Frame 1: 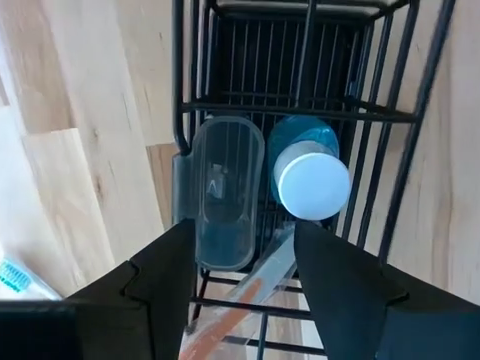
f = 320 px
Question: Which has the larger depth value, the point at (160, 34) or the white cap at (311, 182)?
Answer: The point at (160, 34)

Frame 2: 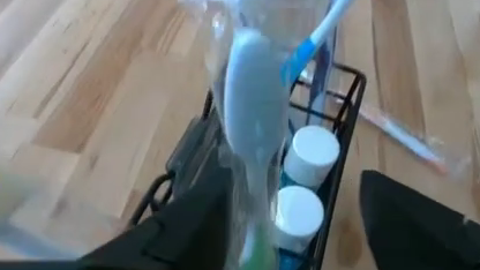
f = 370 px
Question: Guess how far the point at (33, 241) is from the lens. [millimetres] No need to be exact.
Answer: 240 mm

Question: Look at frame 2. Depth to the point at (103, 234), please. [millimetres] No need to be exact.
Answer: 245 mm

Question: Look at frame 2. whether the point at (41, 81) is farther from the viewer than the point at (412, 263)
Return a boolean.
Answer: True

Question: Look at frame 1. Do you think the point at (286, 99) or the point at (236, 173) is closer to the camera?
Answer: The point at (236, 173)

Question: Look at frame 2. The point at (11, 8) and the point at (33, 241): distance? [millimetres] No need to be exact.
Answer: 240 mm

